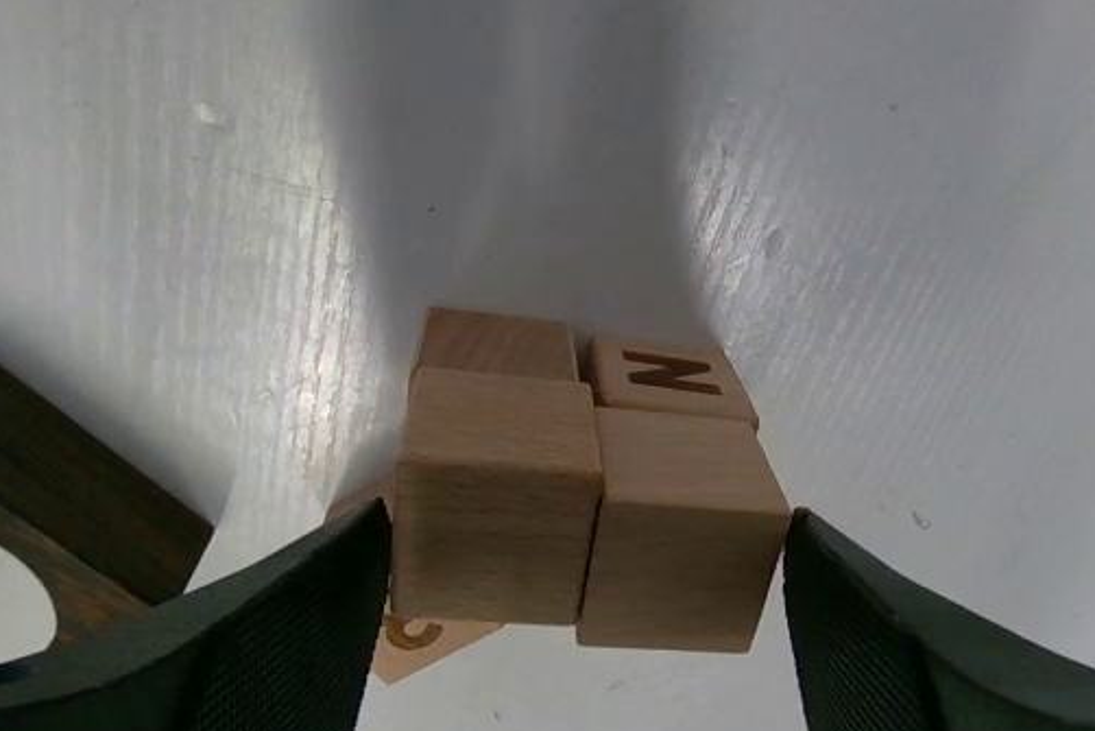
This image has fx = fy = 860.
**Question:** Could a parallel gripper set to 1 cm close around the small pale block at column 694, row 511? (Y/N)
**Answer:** N

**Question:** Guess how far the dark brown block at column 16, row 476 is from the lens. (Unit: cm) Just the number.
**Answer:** 15.6

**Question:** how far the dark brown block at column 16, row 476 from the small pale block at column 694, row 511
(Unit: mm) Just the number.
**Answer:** 126

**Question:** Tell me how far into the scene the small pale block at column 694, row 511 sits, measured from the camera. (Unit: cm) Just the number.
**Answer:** 12.6

